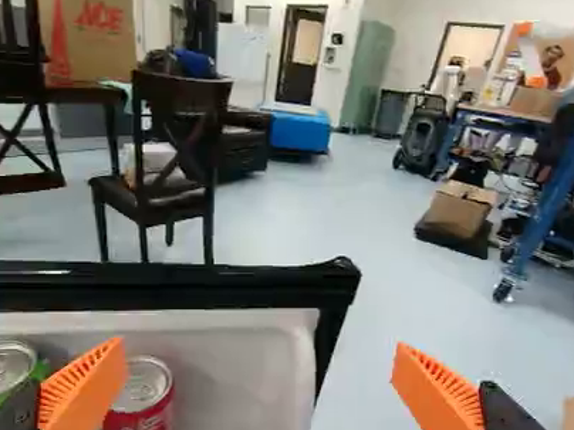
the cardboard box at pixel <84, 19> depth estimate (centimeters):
209
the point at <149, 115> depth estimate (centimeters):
120
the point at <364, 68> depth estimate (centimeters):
641
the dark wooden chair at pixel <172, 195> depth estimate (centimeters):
144
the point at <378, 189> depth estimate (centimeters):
374
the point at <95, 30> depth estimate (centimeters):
215
